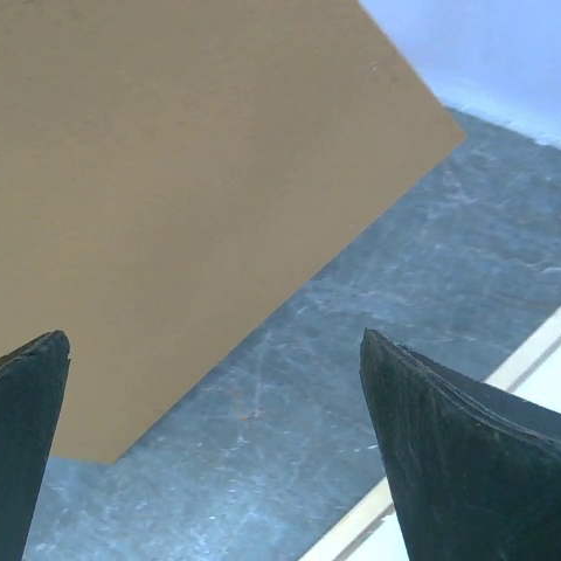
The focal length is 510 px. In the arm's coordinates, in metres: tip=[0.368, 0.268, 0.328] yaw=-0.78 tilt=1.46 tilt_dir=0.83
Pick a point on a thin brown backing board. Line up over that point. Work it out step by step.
Thin brown backing board: pixel (202, 133)
Going straight down, the gripper lands at: (326, 505)
Error right in the picture ≈ -0.020 m
Error up in the picture ≈ 0.144 m
Picture right, in the arm's axes = (cos(yaw), sin(yaw)) = (cos(-0.78), sin(-0.78)) = (0.711, -0.703)
Picture up, in the arm's axes = (-sin(yaw), cos(yaw)) = (0.703, 0.711)
Move = error right × picture right + error up × picture up = -0.020 × (0.711, -0.703) + 0.144 × (0.703, 0.711) = (0.087, 0.116) m
New position = tip + move = (0.368, 0.268) + (0.087, 0.116) = (0.455, 0.384) m
Length of the move = √(0.087² + 0.116²) = 0.145 m
Lined up before moving (within 0.02 m)? 0.145 ≥ 0.02, so no
